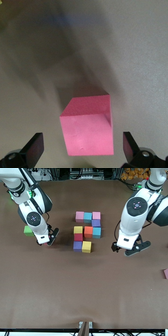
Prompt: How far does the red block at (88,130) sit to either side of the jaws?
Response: Right 6 millimeters.

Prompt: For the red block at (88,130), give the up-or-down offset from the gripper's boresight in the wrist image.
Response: Up 7 millimeters.

